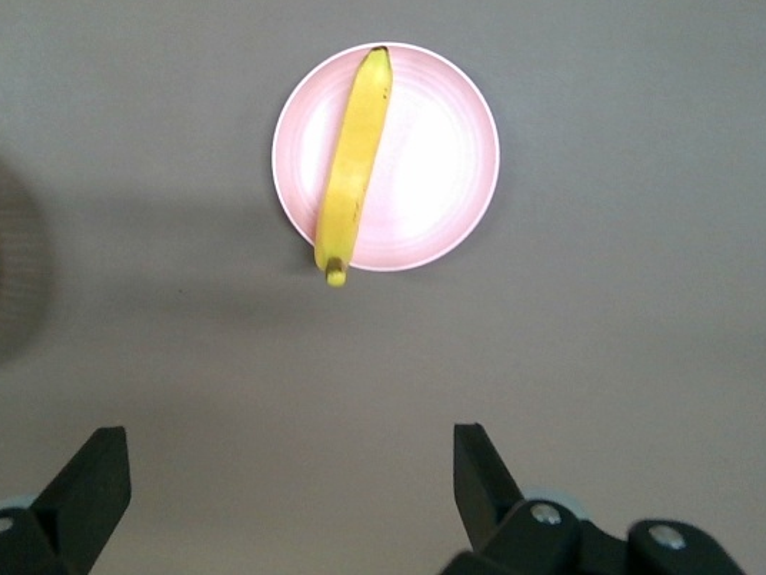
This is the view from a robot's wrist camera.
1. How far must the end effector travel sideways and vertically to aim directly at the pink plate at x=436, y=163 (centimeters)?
Right: 11.2 centimeters / up: 8.4 centimeters
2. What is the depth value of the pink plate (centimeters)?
49.6 centimeters
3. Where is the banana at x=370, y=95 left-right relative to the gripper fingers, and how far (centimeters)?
Right: 4.9 centimeters
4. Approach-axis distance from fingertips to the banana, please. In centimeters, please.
30.7 centimeters
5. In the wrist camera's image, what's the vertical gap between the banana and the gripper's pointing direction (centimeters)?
Up: 13.9 centimeters
